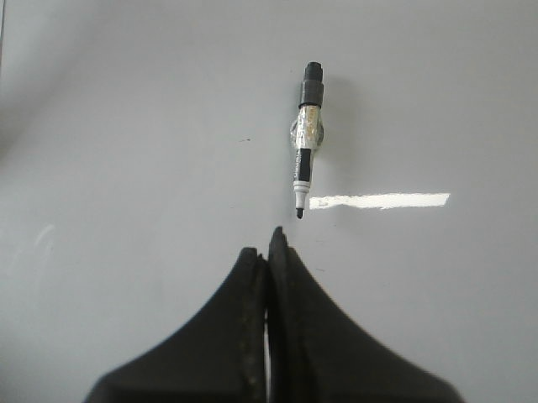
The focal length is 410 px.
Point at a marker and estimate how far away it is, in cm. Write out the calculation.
Location: (307, 138)
Edges: (307, 64), (307, 196)
Apparent size = 196 - 64 = 132 px
Physical size ≈ 11.7 cm
Distance from the camera = focal length · physical size / apparent size = 410 · 11.7 / 132 = 36.3 cm
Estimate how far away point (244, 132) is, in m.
0.372
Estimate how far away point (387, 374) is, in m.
0.060
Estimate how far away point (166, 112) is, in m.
0.375
